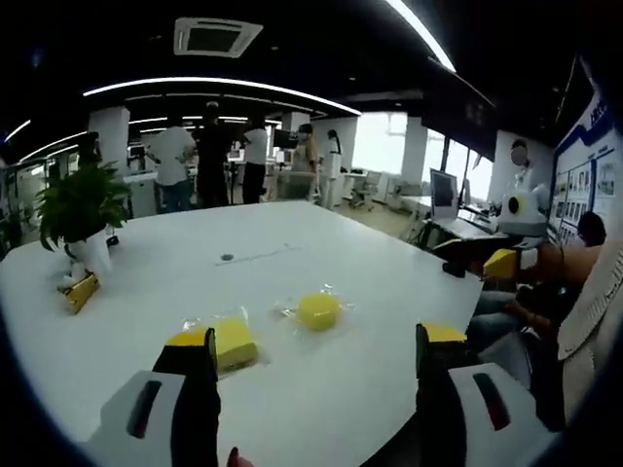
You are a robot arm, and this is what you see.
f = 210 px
Prompt: Which is the more faraway one, the white bench @ <321, 409> or the square block @ <232, 341>?
Response: The square block

Prompt: Give an estimate of the distance between the square block @ <232, 341> and the white bench @ <321, 409>.
Response: 6.8 inches

Prompt: How far is the round block @ <318, 310> from me, looking through this camera?
Response: 15.1 inches

Prompt: What's the z-distance of the surface at <416, 171> from the camera?
Response: 175.1 inches

Prompt: Give me the depth of the surface at <290, 212>.
Response: 44.1 inches

